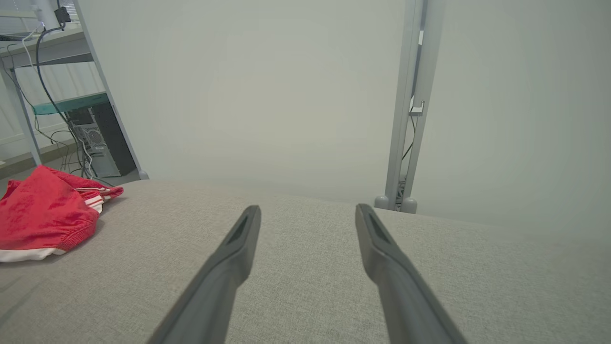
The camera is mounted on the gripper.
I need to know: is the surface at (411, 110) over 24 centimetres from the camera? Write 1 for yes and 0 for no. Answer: 1
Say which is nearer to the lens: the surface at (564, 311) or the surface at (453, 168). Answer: the surface at (564, 311)
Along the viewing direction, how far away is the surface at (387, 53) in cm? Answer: around 51.5 centimetres
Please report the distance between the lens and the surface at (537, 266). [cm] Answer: around 27.5 centimetres
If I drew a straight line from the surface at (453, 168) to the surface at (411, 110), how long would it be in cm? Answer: around 18.2 centimetres
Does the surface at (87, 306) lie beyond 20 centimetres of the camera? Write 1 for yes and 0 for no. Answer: 1
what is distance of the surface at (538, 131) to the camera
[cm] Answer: around 48.4 centimetres
